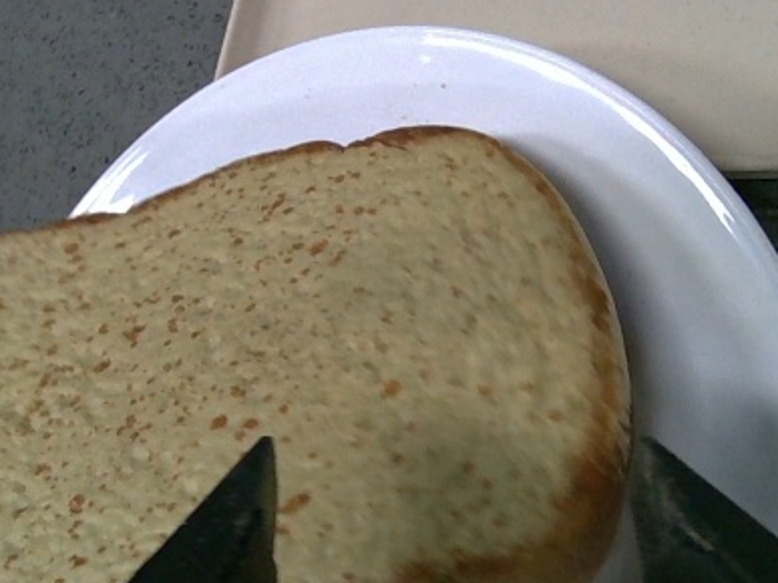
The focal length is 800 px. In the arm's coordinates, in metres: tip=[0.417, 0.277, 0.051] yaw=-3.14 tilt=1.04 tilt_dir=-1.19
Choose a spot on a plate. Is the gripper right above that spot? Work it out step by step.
Plate: at (732, 328)
Where the gripper would land: (507, 482)
Offset right in the image ≈ 0.031 m
Offset up in the image ≈ 0.028 m
Image right, in the arm's axes = (cos(yaw), sin(yaw)) = (cos(-3.14), sin(-3.14)) = (-1.000, -0.002)
Image up, in the arm's axes = (-sin(yaw), cos(yaw)) = (0.002, -1.000)
Move = offset right * image right + offset up * image up = 0.031 * (-1.000, -0.002) + 0.028 * (0.002, -1.000) = (-0.031, -0.028) m
Goal = tip + move = (0.417, 0.277) + (-0.031, -0.028) = (0.386, 0.249) m
Length of the move = sqrt((-0.031)^2 + (-0.028)^2) = 0.042 m
Lined up (within 0.02 m)? 0.042 >= 0.02, so no
